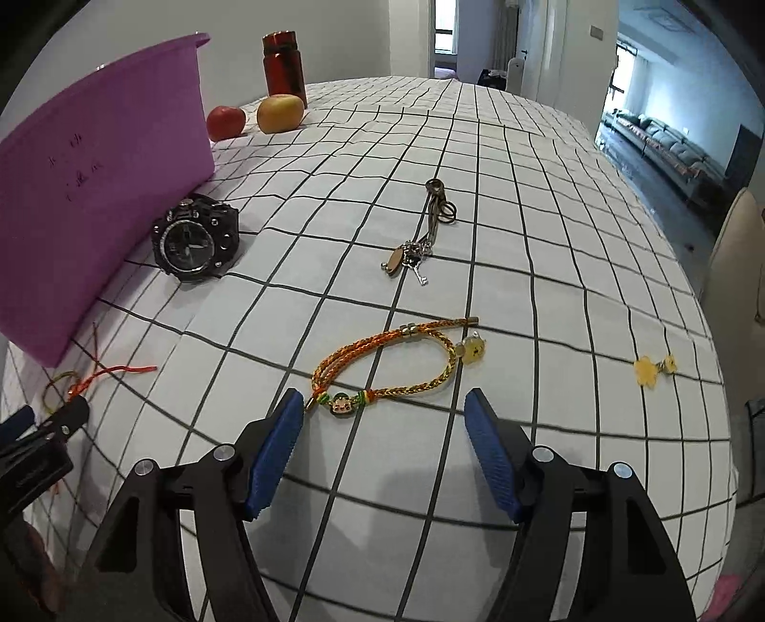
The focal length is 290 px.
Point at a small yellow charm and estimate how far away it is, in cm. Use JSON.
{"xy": [471, 348], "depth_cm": 13.3}
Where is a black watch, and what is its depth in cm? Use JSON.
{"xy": [195, 238], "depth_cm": 15.1}
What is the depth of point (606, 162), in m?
0.321
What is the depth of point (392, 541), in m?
0.091
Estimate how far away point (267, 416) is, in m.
0.121
